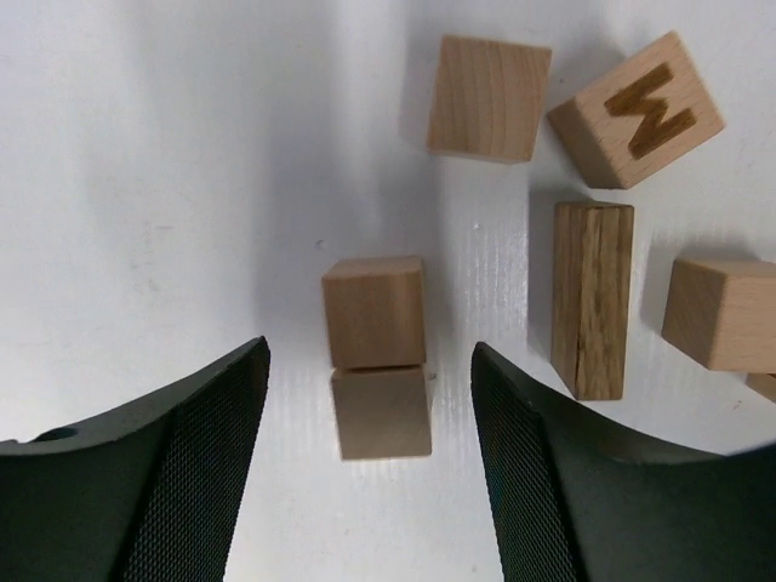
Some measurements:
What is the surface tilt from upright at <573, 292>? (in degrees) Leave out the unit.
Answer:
4
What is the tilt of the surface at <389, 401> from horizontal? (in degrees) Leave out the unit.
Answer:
4
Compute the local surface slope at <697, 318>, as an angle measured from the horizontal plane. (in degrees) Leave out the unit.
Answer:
89
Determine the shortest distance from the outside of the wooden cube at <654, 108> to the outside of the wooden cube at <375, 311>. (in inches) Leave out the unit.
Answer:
2
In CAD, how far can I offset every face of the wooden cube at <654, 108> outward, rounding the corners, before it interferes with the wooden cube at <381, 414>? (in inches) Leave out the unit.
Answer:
3
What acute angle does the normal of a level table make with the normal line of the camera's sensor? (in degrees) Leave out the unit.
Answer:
14
